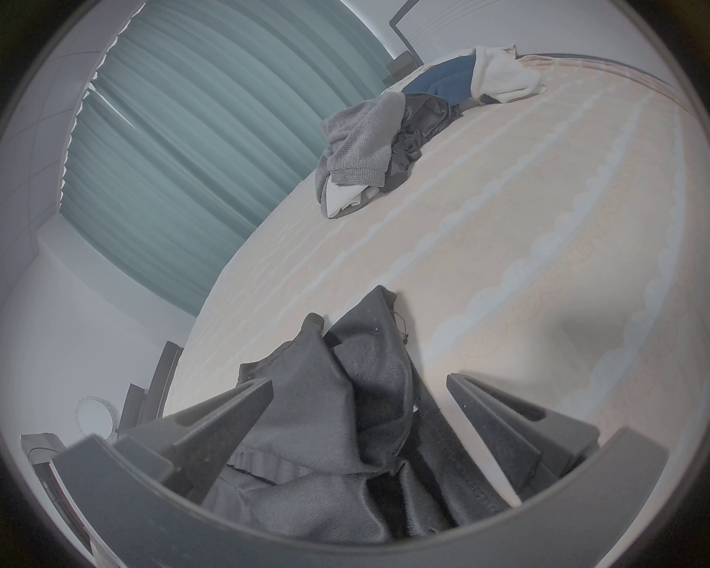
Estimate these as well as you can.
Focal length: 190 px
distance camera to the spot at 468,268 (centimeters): 12.3
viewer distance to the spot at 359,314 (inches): 5.2
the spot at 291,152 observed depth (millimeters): 1197
